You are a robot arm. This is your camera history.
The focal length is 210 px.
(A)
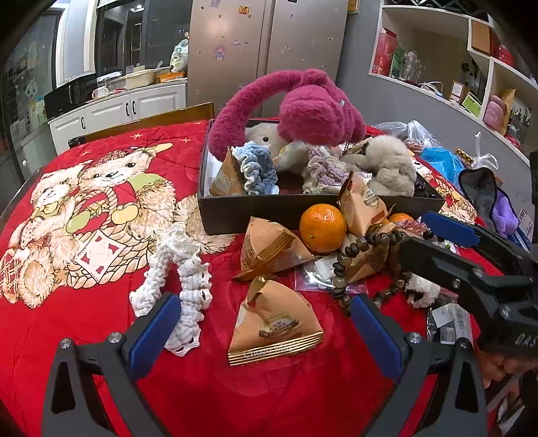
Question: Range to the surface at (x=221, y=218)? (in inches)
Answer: 6.4

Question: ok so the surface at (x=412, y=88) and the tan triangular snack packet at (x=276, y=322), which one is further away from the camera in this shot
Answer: surface at (x=412, y=88)

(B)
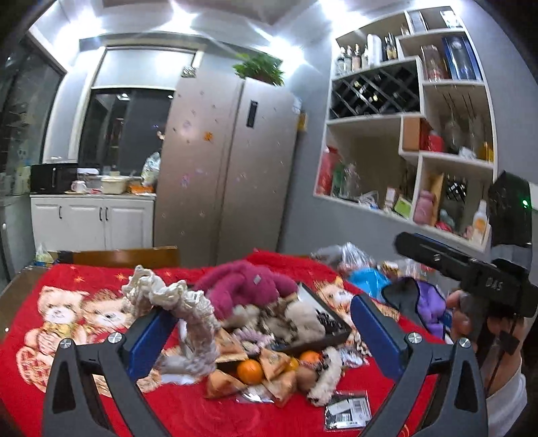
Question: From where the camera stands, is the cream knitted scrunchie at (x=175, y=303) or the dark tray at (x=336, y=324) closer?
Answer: cream knitted scrunchie

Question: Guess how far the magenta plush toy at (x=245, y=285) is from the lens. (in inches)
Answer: 13.5

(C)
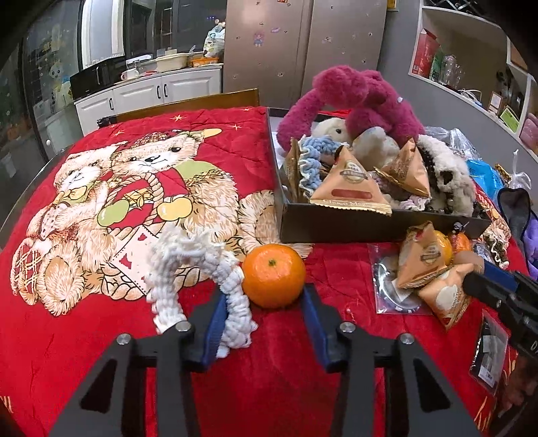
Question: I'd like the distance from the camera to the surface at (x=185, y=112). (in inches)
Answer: 13.3

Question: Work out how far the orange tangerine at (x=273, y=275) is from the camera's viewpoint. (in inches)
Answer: 4.2

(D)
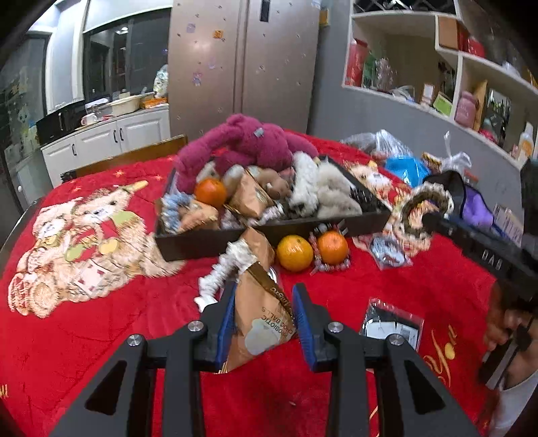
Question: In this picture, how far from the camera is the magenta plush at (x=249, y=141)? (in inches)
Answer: 9.7

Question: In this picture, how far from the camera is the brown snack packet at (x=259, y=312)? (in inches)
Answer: 3.7

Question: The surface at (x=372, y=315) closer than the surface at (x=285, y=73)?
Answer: Yes

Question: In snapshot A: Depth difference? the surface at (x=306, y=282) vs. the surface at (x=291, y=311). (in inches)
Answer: 2.0

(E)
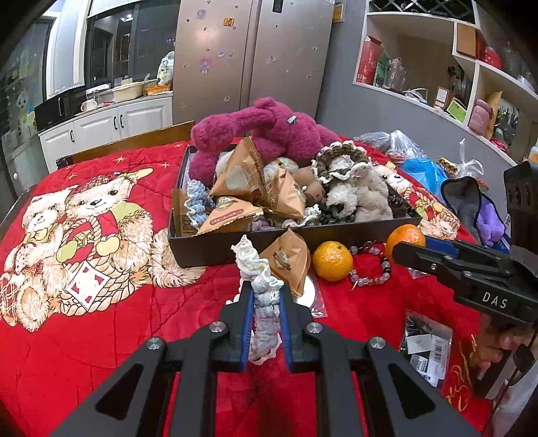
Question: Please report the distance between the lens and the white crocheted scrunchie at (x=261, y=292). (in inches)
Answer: 4.3

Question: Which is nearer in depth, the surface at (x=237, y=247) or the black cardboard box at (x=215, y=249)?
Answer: surface at (x=237, y=247)

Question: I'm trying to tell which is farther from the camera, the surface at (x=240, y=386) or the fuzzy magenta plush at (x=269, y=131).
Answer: fuzzy magenta plush at (x=269, y=131)

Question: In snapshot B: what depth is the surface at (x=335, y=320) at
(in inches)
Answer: 14.8

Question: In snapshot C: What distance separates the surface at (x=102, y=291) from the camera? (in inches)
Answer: 4.4

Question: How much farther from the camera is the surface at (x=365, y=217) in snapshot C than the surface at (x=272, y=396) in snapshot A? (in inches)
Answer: 1.8

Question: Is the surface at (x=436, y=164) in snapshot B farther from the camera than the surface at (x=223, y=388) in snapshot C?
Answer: Yes

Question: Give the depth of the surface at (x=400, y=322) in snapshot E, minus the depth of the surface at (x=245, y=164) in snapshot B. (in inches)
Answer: -45.4

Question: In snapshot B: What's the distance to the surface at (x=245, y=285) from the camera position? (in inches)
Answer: 13.5

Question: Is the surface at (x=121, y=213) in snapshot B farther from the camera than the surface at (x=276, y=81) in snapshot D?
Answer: Yes

